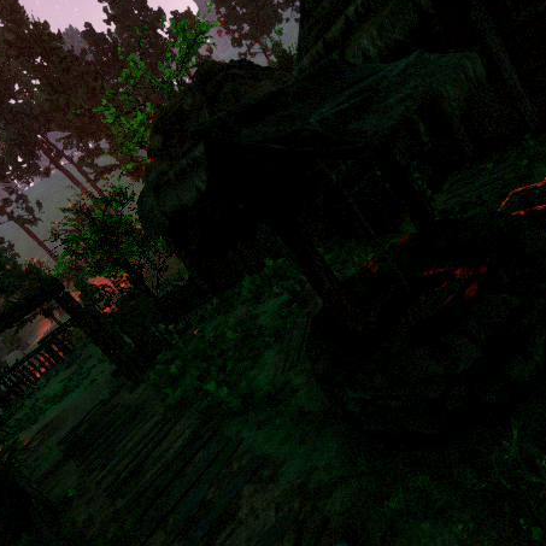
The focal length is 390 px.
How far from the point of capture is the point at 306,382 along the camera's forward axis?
16.7ft

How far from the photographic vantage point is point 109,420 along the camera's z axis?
31.5 ft

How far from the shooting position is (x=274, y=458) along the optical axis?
435 centimetres

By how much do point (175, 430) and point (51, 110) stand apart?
53146 millimetres

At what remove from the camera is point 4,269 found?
2984 centimetres

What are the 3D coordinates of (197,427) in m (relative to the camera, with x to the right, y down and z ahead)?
(-1.16, 2.41, 6.22)

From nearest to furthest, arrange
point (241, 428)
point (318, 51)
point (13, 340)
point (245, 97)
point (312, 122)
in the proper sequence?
point (312, 122)
point (241, 428)
point (318, 51)
point (245, 97)
point (13, 340)

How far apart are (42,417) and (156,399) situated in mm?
9219

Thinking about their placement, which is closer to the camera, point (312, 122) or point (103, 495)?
point (312, 122)

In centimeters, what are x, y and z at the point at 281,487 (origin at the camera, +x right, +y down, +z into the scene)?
(10, 212, 391)

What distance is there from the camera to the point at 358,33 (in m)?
8.16

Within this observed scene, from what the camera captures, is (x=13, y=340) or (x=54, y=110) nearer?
(x=13, y=340)

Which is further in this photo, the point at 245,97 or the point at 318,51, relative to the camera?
the point at 245,97

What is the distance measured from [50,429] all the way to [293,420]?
11.6 metres

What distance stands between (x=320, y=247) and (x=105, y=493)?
6397mm

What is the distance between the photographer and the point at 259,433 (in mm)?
4967

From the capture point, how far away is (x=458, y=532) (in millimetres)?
2417

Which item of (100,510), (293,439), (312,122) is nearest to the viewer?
(312,122)

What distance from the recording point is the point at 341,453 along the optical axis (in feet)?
12.0

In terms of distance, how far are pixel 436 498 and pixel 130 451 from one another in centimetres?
600

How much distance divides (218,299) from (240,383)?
6.91 metres

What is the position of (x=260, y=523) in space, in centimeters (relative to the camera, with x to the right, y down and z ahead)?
(-10, 233, 370)

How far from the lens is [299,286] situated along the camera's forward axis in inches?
112
